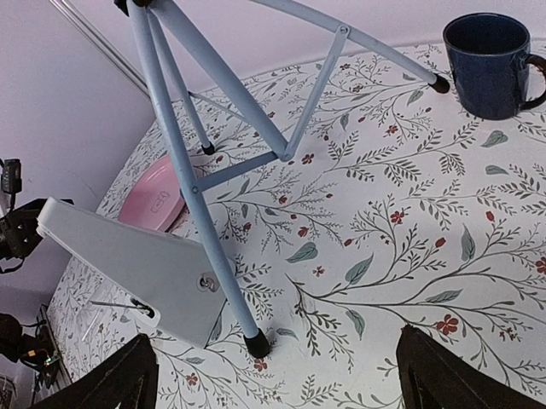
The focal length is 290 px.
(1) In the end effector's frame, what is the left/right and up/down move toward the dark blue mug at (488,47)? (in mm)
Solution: Go 228 mm to the right and 144 mm up.
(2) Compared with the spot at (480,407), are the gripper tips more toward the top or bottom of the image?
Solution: The gripper tips are nearer the top of the image than the spot at (480,407).
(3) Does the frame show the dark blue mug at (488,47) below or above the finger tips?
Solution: In the frame, the dark blue mug at (488,47) is above the finger tips.
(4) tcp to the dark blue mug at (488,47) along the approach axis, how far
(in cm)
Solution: It's 20.6 cm.
